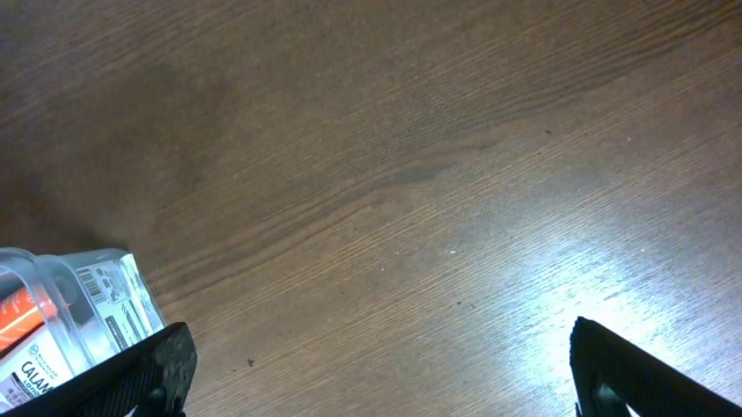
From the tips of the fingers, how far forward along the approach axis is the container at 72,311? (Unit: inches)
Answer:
3.2
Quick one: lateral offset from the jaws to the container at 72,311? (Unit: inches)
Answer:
left: 6.1
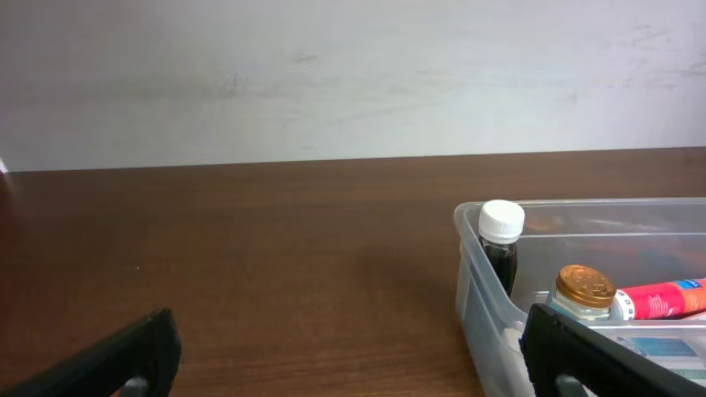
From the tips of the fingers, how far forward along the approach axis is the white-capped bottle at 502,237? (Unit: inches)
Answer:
5.7
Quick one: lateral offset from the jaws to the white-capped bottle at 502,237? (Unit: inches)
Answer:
right: 4.1
